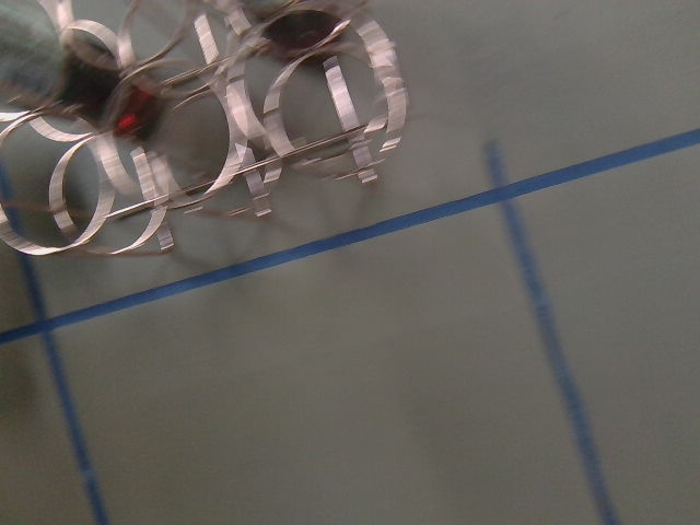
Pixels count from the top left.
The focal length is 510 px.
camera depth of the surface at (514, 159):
0.365 meters
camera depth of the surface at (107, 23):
0.425 meters
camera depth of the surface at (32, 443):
0.449 meters
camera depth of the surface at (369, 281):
0.387 meters
